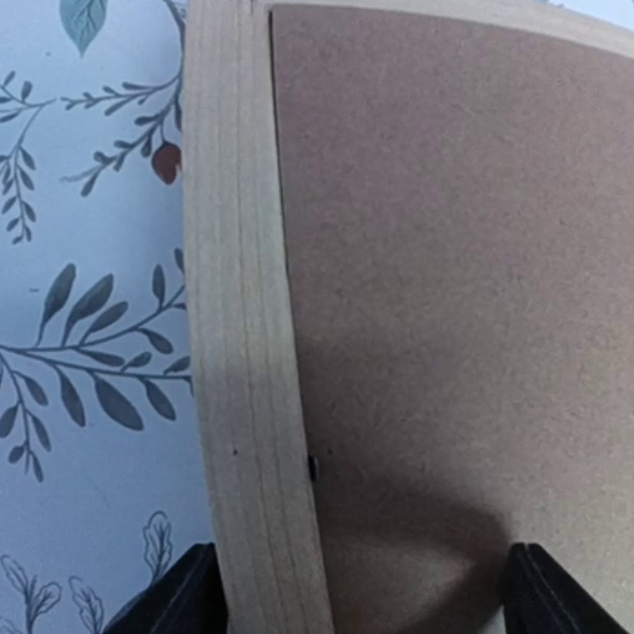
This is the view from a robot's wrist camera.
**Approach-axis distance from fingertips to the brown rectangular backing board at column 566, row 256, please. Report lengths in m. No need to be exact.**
The brown rectangular backing board at column 566, row 256: 0.06 metres.

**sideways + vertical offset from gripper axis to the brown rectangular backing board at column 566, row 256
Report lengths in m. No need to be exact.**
Go 0.05 metres right and 0.05 metres up.

